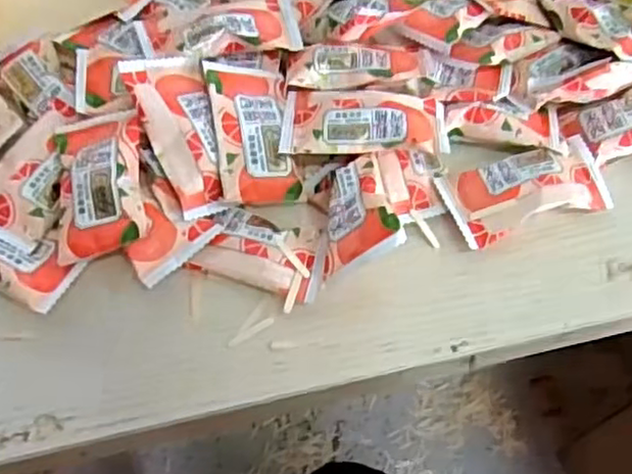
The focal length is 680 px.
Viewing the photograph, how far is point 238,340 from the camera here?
0.938 feet

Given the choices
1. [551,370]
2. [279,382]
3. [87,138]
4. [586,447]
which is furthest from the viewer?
[551,370]

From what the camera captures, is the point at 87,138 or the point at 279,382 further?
the point at 87,138

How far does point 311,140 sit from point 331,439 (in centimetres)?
74.2

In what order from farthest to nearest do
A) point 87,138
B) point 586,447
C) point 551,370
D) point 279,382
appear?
point 551,370
point 586,447
point 87,138
point 279,382

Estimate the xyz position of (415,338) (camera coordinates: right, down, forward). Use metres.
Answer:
(0.042, 0.043, 0.286)

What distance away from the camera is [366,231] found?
27.5 cm

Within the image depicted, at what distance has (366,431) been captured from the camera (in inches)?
38.00

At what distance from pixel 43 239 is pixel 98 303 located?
36 mm

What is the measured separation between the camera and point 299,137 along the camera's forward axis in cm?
30.7

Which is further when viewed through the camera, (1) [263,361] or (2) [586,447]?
(2) [586,447]

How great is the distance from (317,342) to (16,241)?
13.3cm

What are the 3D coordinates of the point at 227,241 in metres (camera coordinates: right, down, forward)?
(-0.038, 0.002, 0.295)

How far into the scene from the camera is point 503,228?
29.9 cm

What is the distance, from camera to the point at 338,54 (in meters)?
0.321

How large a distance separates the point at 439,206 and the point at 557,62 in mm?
101

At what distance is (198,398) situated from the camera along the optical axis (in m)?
0.277

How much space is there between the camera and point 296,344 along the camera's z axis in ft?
0.933

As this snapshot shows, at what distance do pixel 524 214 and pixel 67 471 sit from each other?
81.3 centimetres

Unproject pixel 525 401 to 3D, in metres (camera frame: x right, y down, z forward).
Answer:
(0.305, 0.241, 0.978)

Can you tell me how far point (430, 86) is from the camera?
32.4 cm

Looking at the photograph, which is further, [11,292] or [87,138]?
[87,138]

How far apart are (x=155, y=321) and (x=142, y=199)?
0.171ft
